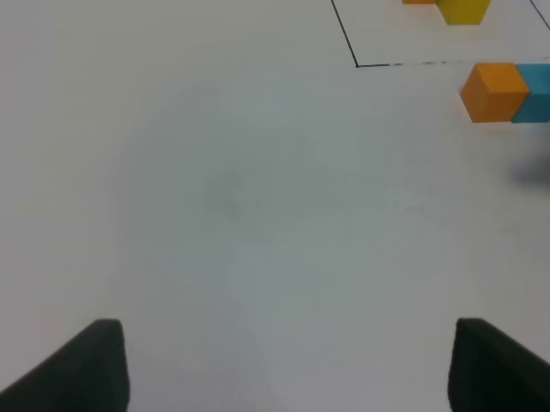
depth reading for the sky blue cube at pixel 534,93 - 468 mm.
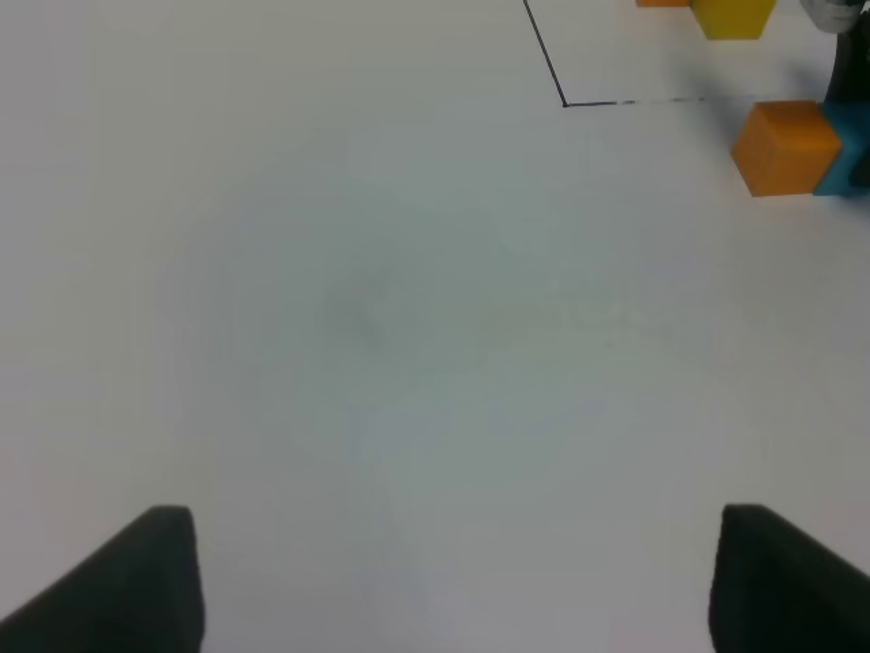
depth reading for the orange block at pixel 783,148 - 467 mm.
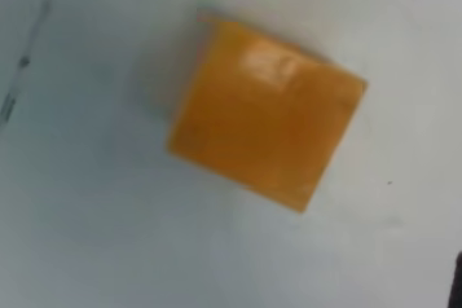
depth reading for the orange block at pixel 265,113 - 203 mm.
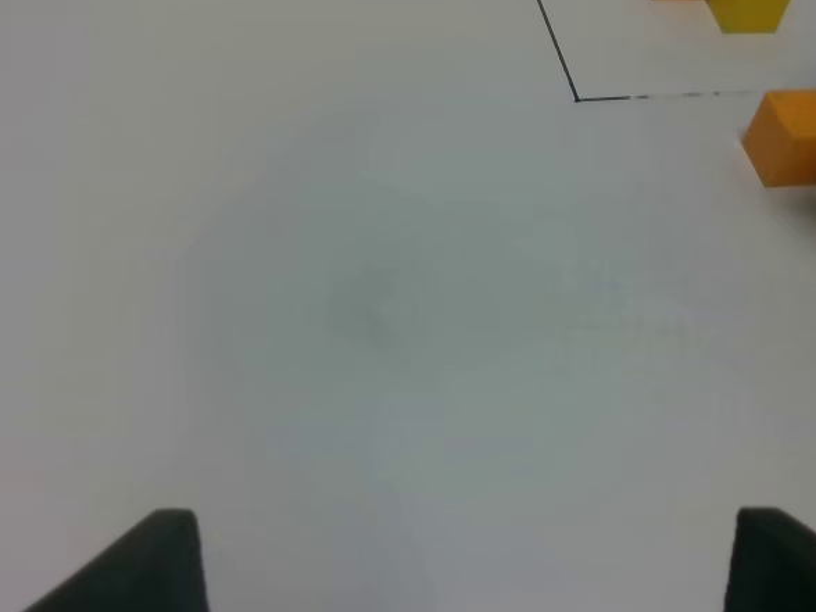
depth reading for the cubes at pixel 794,135 - 466 mm.
